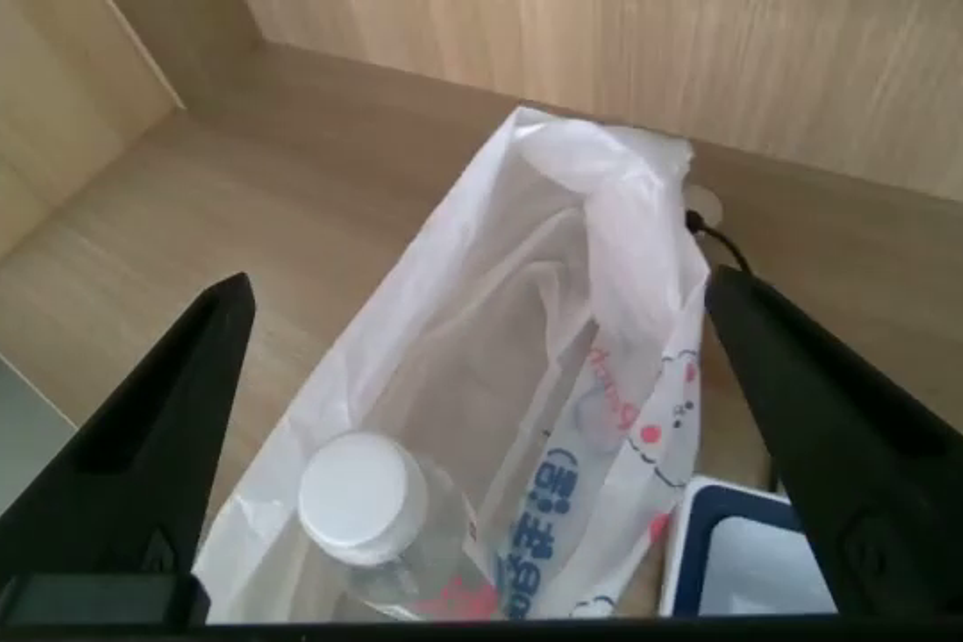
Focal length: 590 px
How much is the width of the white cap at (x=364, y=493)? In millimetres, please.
39
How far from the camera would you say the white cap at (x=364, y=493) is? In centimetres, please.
17.0
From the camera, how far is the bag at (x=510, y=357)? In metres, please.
0.395
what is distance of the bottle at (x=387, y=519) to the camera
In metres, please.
0.165
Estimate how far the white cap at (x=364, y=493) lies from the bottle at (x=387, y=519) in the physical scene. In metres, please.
0.011
